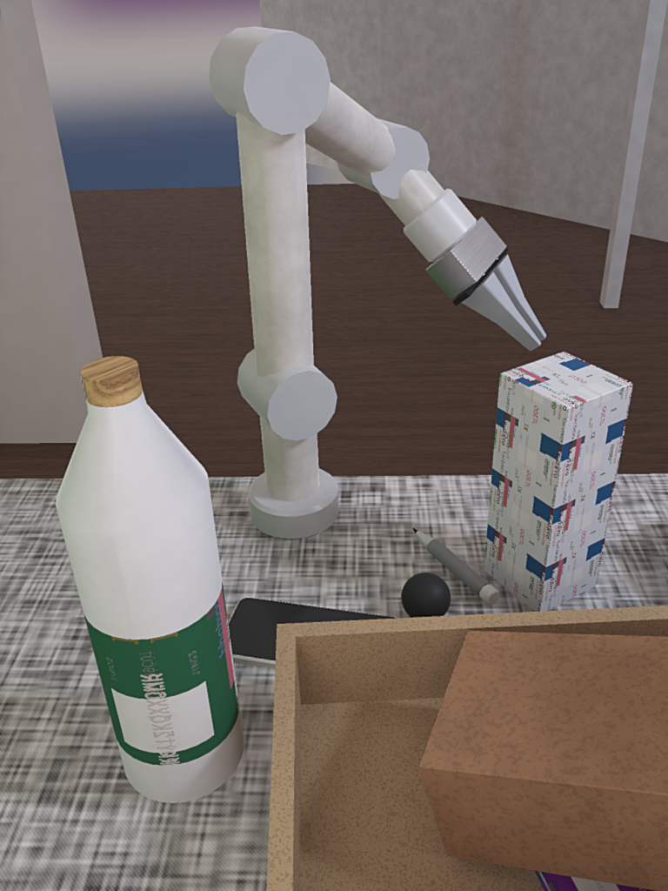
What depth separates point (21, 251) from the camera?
1989mm

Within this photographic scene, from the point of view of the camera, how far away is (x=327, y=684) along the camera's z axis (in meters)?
0.610

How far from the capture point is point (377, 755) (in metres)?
0.578

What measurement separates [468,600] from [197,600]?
12.40 inches

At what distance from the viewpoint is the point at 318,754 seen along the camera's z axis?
1.905 feet

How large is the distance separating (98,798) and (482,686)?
27.8 cm

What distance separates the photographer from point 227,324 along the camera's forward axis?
9.798 feet

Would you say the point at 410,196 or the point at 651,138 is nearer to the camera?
the point at 410,196

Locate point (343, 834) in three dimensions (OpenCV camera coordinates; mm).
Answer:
(6, 256, 527)

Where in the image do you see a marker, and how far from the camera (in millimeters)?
(459,568), 736 millimeters

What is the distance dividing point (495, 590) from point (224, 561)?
25.8 cm

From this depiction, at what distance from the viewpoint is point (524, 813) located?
0.460m

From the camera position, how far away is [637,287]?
3.177 m

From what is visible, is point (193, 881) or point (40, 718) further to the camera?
point (40, 718)

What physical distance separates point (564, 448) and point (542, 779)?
0.255 meters

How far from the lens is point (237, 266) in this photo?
3553 mm

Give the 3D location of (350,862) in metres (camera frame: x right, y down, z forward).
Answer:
(0.010, 0.265, 0.511)

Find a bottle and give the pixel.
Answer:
(151, 590)

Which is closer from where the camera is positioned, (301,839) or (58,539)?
(301,839)
